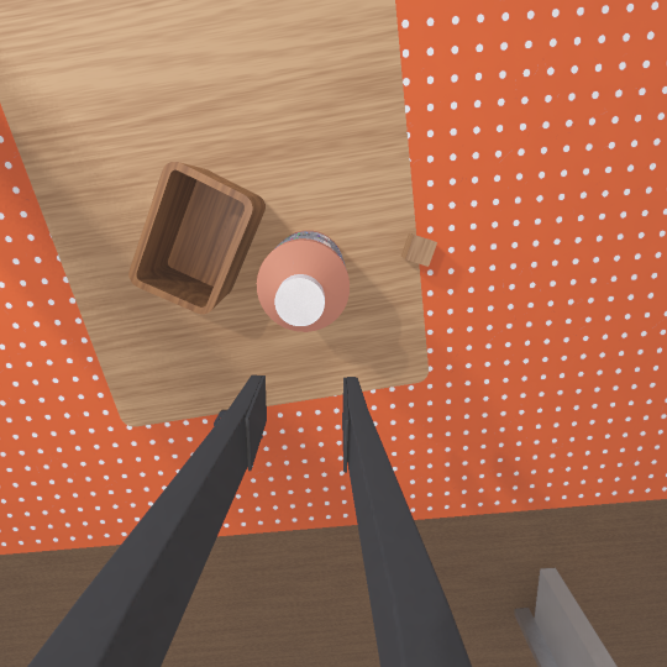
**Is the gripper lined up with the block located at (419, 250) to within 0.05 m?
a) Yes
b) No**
b

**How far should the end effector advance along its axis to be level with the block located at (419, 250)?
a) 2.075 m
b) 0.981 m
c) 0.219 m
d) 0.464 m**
c

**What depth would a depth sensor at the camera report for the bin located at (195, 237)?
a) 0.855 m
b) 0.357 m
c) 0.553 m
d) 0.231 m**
b

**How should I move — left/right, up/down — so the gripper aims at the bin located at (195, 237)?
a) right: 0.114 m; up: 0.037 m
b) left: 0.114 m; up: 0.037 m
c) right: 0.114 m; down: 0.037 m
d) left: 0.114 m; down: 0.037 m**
b

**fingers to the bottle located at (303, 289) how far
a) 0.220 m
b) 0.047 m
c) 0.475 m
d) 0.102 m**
d

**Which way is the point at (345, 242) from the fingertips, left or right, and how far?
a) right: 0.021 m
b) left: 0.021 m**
a

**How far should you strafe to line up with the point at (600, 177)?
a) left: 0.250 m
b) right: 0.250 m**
b

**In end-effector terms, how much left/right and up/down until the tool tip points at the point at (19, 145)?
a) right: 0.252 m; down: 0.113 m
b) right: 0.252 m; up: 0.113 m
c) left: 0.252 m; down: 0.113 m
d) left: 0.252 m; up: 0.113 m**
d

